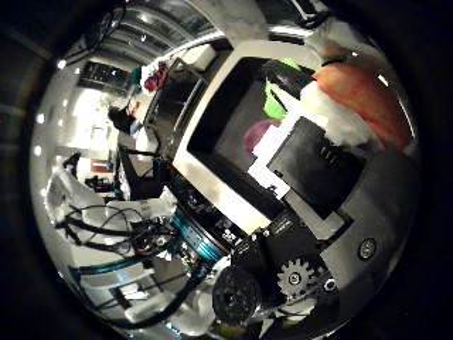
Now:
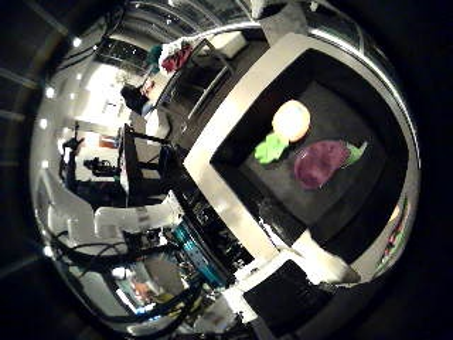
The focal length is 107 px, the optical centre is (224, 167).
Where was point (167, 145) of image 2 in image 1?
[158, 157]
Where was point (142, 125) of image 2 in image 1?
[132, 143]
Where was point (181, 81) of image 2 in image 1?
[163, 98]
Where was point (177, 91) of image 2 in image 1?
[160, 108]
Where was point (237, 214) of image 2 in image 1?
[216, 190]
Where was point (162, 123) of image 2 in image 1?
[150, 139]
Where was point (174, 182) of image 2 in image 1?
[168, 181]
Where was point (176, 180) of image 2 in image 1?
[169, 182]
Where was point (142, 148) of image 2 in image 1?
[134, 166]
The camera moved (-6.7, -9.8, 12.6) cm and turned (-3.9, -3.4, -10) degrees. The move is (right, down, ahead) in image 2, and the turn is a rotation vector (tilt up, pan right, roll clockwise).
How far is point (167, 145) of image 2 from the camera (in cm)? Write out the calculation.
Match in image 1: (158, 157)
Lens distortion: too large to triangulate
Estimated depth ≈ 124.4 cm
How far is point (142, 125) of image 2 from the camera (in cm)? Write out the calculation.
Match in image 1: (132, 143)
Lens distortion: too large to triangulate
Estimated depth ≈ 264.5 cm
